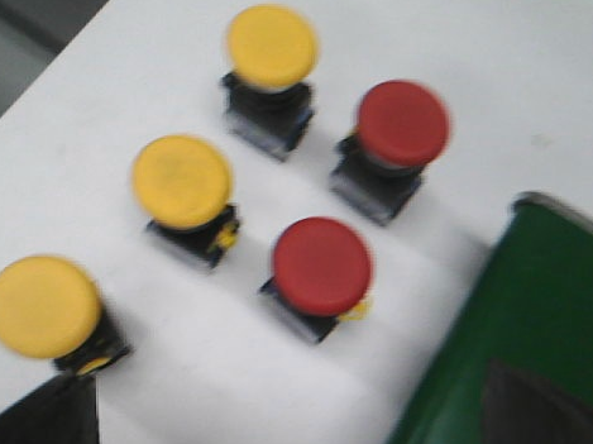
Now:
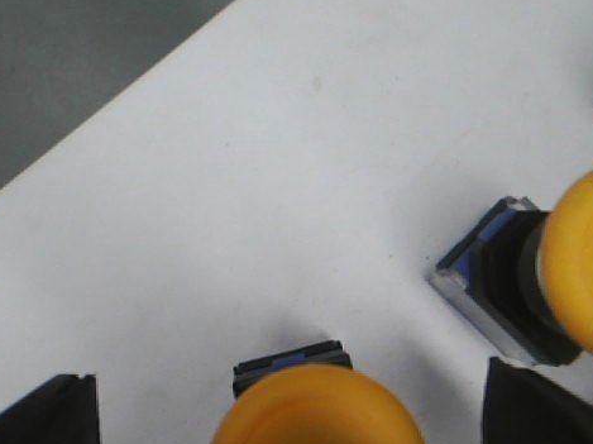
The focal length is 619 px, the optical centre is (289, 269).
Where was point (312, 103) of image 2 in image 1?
[63, 160]
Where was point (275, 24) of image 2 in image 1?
[31, 122]
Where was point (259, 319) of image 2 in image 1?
hidden
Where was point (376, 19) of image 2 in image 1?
[91, 107]
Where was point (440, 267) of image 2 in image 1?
[145, 228]
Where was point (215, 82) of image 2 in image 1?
[1, 162]
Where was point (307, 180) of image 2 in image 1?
[68, 203]
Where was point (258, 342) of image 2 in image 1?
hidden
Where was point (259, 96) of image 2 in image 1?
[30, 163]
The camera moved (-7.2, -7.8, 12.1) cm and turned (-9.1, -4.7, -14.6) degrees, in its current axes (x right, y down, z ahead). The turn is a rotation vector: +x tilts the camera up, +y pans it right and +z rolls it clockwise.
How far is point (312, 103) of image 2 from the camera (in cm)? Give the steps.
Same point in image 1: (63, 160)
Lens distortion: small
Without the rotation = (63, 160) rotated by (9.1, 4.7, 14.6) degrees = (157, 10)
Shift in x = 157 - 312 = -155 px
Pixels from centre = 157 - 289 = -132 px
Depth = (focal length · move right - pixels from centre · move ahead) / shift = (619 · (-7.2) - (-132) · 12.1) / (-155) = (-4456.8 - (-1597.2)) / (-155) = -2859.6 / (-155) = 18.4 cm
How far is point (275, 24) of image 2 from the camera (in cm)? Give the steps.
Same point in image 1: (31, 122)
Lens distortion: small
Without the rotation = (31, 122) rotated by (9.1, 4.7, 14.6) degrees = (134, -37)
Shift in x = 134 - 275 = -141 px
Pixels from centre = 134 - 289 = -155 px
Depth = (focal length · move right - pixels from centre · move ahead) / shift = (619 · (-7.2) - (-155) · 12.1) / (-141) = (-4456.8 - (-1875.5)) / (-141) = -2581.3 / (-141) = 18.3 cm
